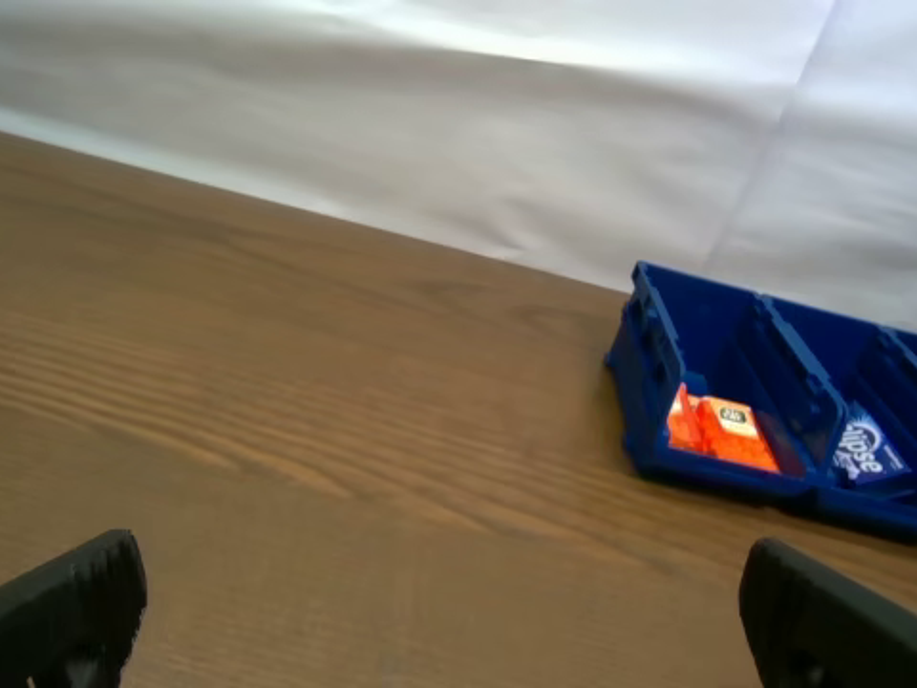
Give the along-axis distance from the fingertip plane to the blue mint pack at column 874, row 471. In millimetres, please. 247mm
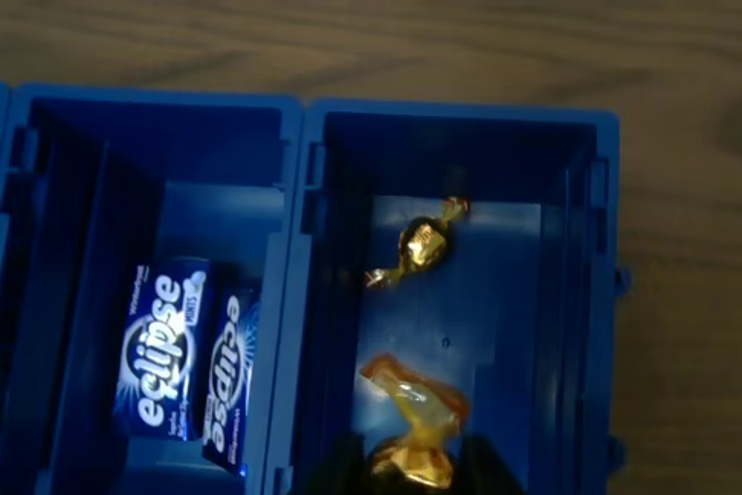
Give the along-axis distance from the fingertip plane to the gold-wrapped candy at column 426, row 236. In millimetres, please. 134mm
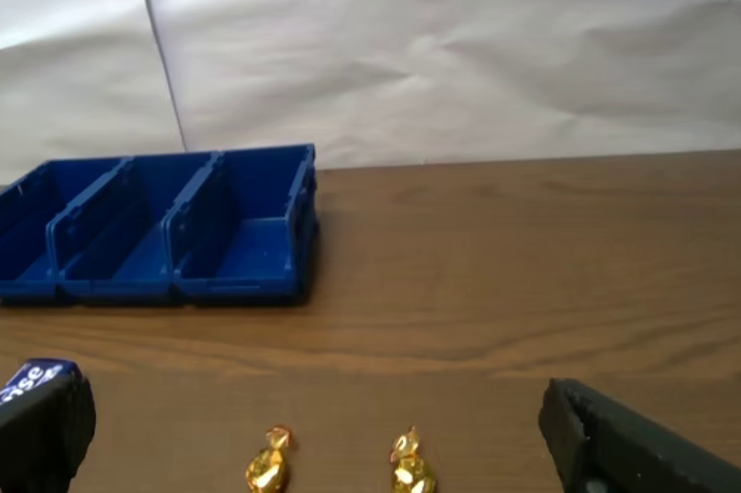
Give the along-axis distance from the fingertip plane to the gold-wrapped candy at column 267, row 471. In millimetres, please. 92mm
